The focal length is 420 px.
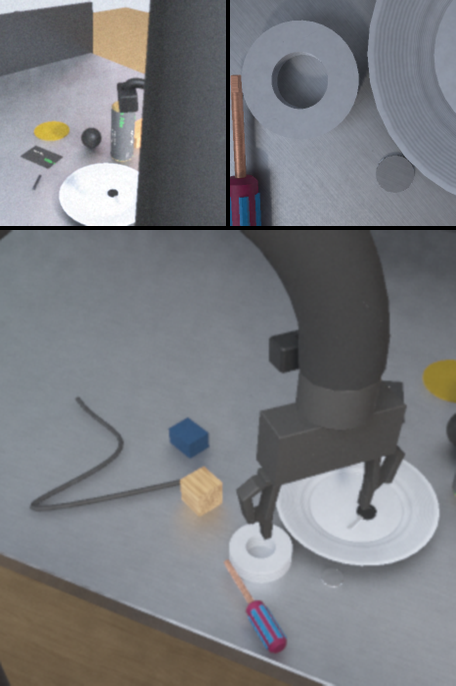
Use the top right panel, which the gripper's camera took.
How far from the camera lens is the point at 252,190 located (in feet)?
0.789

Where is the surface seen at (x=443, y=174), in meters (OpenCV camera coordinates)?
(0.058, 0.036, 0.241)

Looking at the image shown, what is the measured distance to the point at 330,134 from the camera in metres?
0.255

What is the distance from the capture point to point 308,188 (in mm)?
257

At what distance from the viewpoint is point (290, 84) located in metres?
0.254

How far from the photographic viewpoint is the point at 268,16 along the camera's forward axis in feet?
0.830

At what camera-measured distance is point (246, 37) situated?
25.4 centimetres

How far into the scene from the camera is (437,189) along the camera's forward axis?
0.256 meters

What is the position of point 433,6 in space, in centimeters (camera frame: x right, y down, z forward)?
(5.2, -6.1, 24.4)

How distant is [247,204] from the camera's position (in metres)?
0.237

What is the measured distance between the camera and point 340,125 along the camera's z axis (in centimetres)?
25.5
